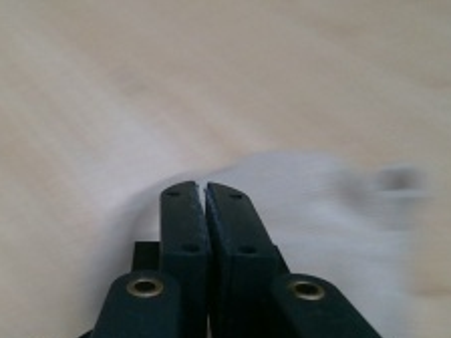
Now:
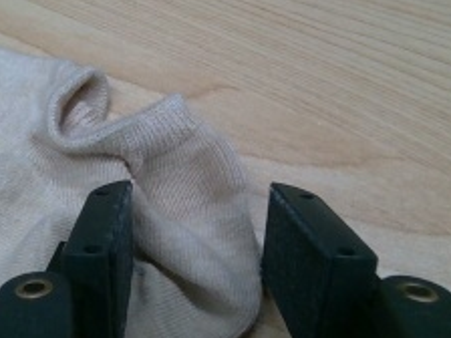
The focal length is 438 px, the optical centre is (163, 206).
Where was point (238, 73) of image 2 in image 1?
out of view
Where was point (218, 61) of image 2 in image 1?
[450, 259]
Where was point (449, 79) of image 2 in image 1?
out of view
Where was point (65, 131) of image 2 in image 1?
hidden
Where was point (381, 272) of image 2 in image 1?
on the gripper
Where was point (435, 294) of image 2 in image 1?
on the gripper
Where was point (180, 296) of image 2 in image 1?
out of view
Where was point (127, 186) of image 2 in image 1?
on the gripper
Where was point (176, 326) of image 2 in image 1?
out of view
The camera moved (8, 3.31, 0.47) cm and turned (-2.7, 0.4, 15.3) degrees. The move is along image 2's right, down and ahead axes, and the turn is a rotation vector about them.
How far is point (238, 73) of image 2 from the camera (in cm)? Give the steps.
In image 1: out of view, so can't triangulate
Estimated depth ≈ 14.2 cm
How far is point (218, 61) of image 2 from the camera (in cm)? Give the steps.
In image 1: (450, 259)
Lens distortion: small
With the camera's turn undone = (450, 259) rotated by (2.7, -0.4, -15.3) degrees = (447, 162)
Disparity in x = 447 − 218 = 229 px
Pixels from centre = 447 − 163 = 284 px
Depth = (focal length × move right − pixels from centre × move ahead) ÷ disparity = (438 × 8 − 284 × 0.47) ÷ 229 = (3504 − 133.48) ÷ 229 = 3370.52 ÷ 229 = 14.7 cm
